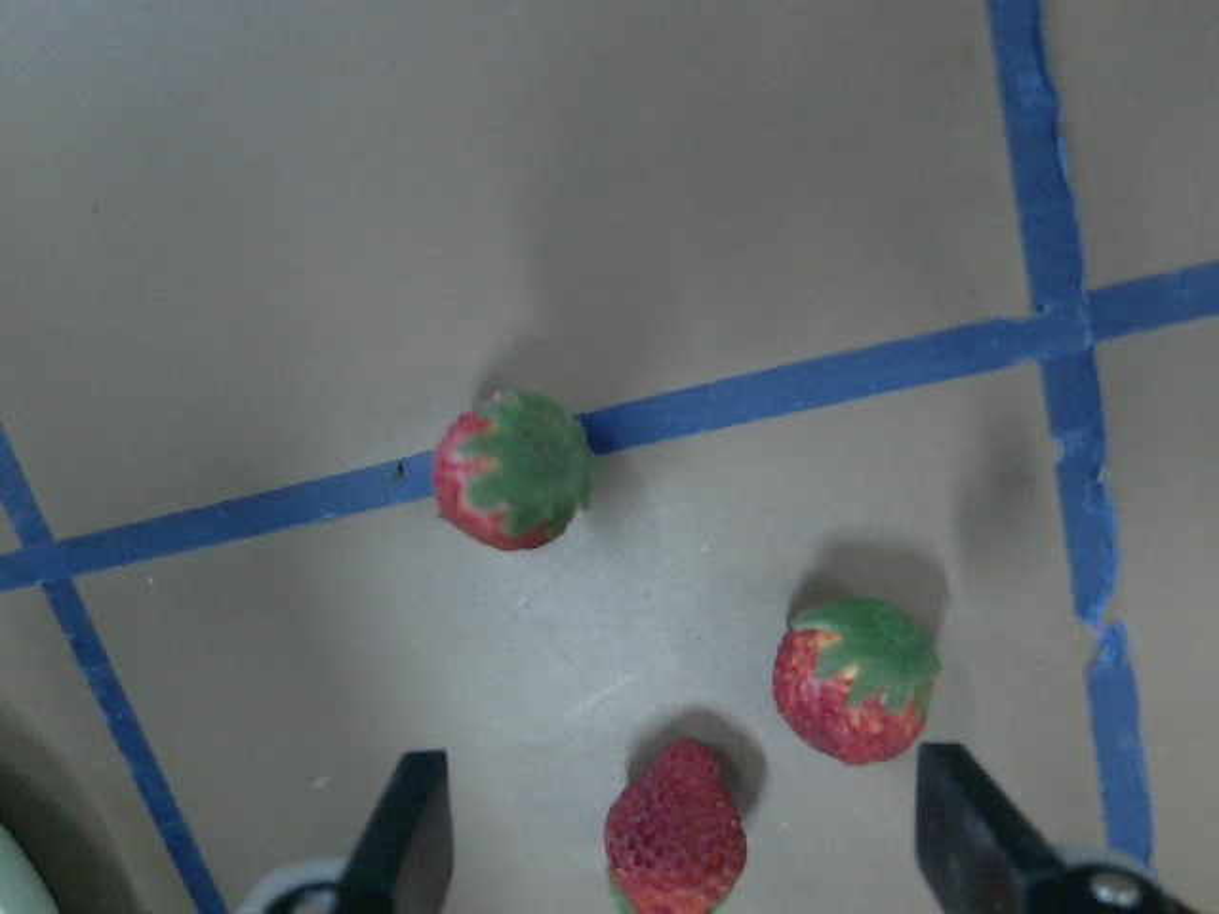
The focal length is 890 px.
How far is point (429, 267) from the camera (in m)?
0.18
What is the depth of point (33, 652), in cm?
23.0
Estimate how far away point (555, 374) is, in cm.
18.4
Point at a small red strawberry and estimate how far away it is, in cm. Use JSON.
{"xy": [515, 465], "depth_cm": 16.3}
